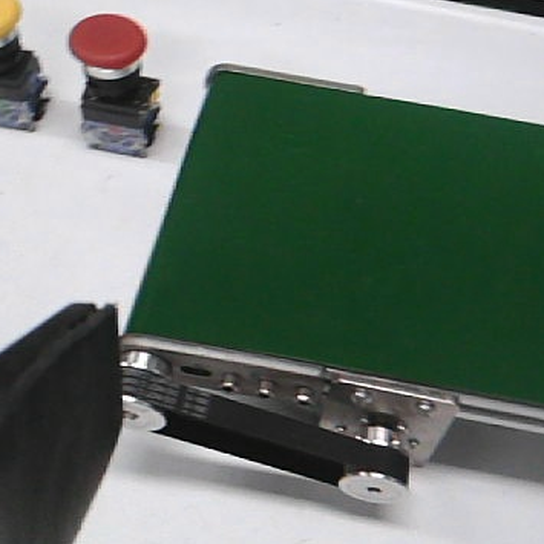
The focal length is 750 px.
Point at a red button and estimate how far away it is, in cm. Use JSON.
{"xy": [106, 39], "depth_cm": 38.0}
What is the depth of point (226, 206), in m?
0.330
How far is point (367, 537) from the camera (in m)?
0.313
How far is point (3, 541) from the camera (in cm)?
7.8
